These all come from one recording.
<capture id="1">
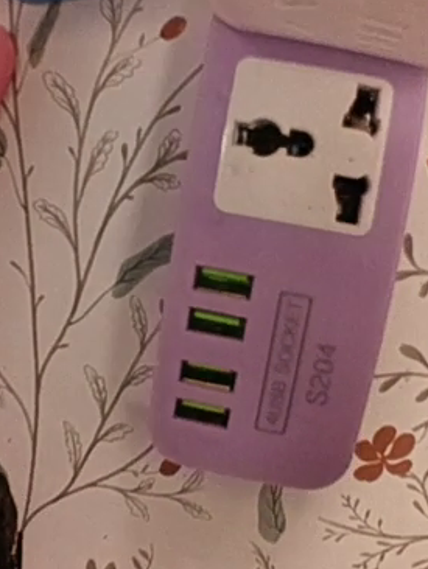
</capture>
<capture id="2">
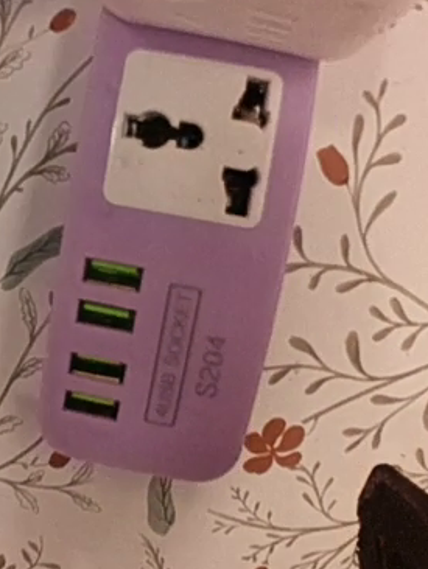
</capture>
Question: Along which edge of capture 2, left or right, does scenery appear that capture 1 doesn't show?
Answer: right

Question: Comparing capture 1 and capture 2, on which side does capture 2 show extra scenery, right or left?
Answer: right

